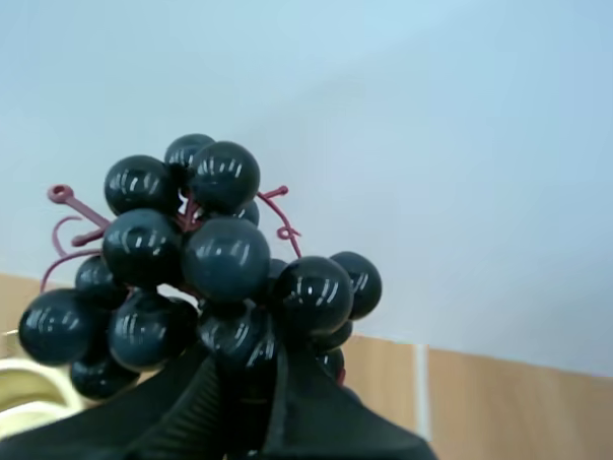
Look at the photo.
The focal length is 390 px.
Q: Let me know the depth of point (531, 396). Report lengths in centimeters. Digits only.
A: 45.0
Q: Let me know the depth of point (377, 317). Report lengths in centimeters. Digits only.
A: 45.1
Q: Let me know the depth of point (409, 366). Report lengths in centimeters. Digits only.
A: 46.6
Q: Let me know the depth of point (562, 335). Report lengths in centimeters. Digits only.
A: 42.0
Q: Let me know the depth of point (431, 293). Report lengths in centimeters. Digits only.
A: 39.8
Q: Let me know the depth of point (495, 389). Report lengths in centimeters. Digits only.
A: 45.3
